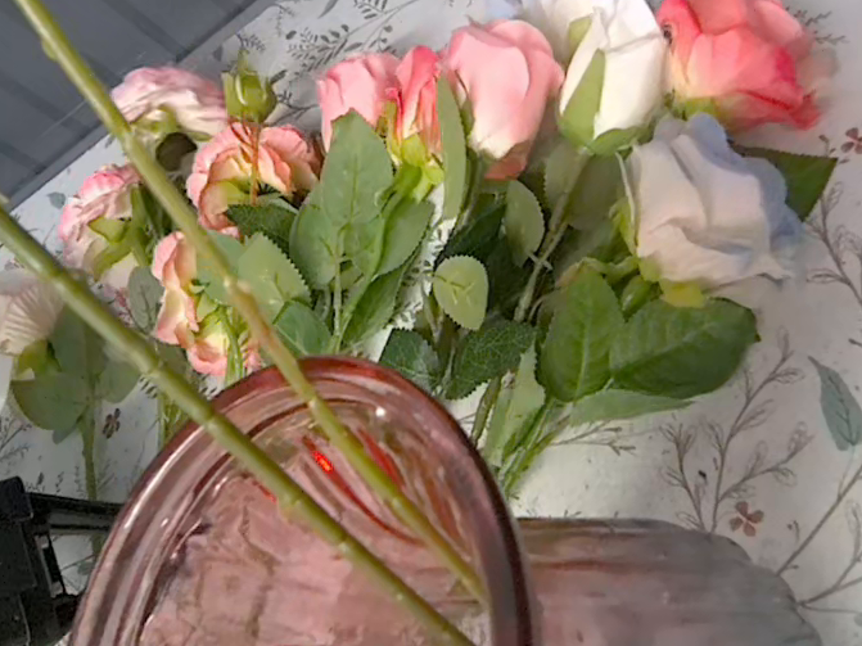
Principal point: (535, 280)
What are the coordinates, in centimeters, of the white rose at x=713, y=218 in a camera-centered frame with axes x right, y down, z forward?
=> (7.5, -1.9, 30.7)
